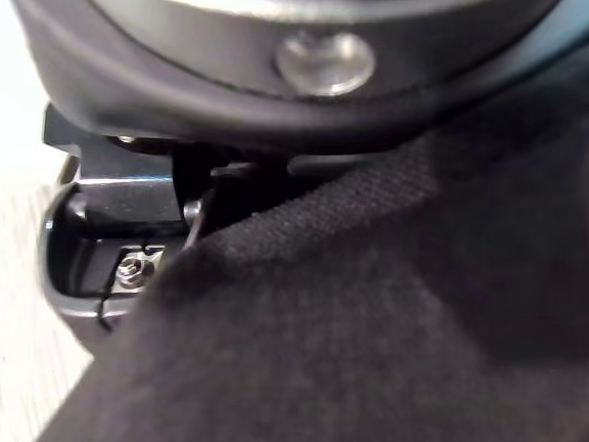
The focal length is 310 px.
From this vantage point, how far off is point 306,61? Measure in centimetres. Answer in a sentence. The camera is separated from point 306,61 by 4.7 centimetres.
Camera distance of point 125,219? Measure in centimetres. Answer in a sentence. The camera is separated from point 125,219 by 7.8 centimetres.
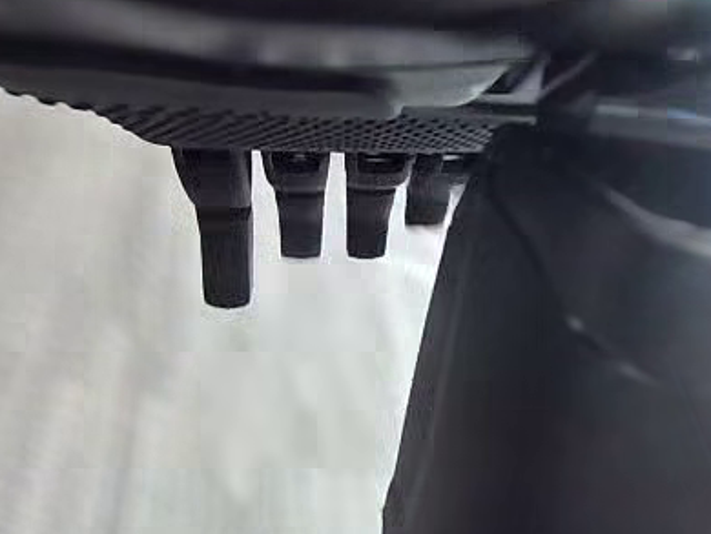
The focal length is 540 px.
From this vantage point, how far off is point 234,117? Measure in centimetres. Answer in a sentence. The camera is separated from point 234,117 by 6.9 centimetres.
Camera distance of point 243,121? Measure in centimetres. Answer in a sentence. The camera is separated from point 243,121 by 7.0 centimetres.
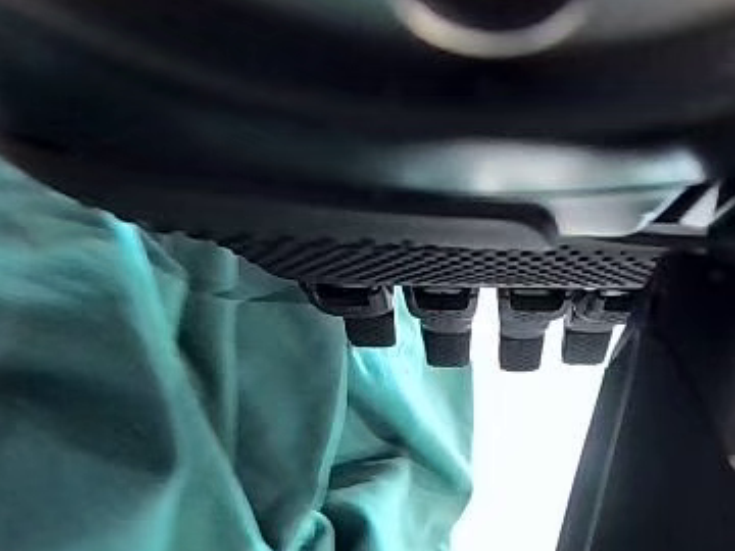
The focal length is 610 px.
From this vantage point, how far off is point 658,323? Measure in centimetres. Answer in a sentence. The camera is separated from point 658,323 by 5.6 centimetres.
Camera distance of point 162,241? Measure in centimetres. Answer in a sentence. The camera is separated from point 162,241 by 14.1 centimetres.
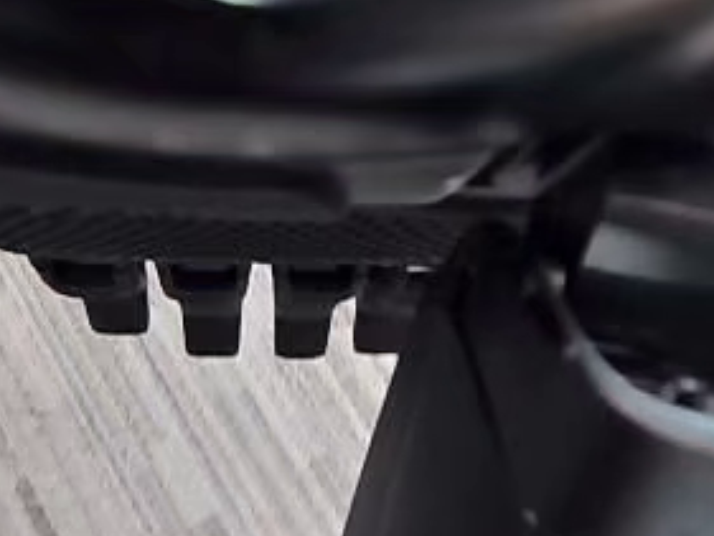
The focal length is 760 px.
From this vantage point, how far off is point 47,494? Measure in centimetres. Answer in a sentence. The camera is separated from point 47,494 by 55.0 centimetres.
Camera distance of point 410,471? Measure in centimetres. Answer in a sentence. The camera is separated from point 410,471 by 6.1 centimetres.
